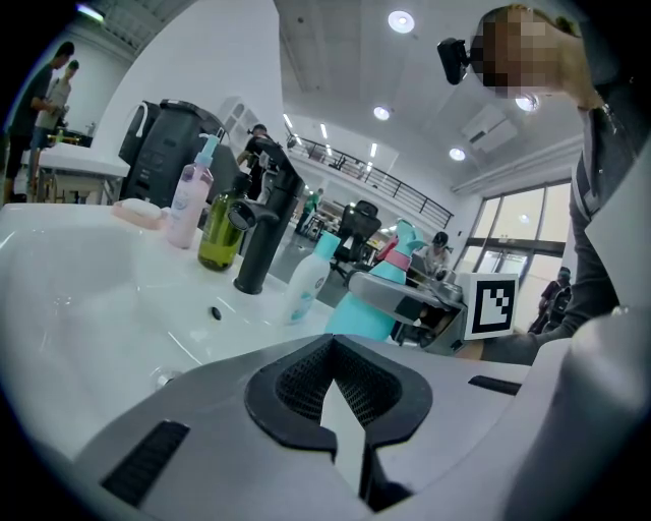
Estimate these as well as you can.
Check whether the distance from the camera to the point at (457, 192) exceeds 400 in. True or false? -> False.
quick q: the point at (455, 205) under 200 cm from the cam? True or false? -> False.
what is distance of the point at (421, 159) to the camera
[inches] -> 176.4
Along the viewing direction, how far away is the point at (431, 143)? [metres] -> 3.882
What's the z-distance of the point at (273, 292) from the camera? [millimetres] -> 239
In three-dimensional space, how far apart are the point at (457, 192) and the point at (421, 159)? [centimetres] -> 177.2
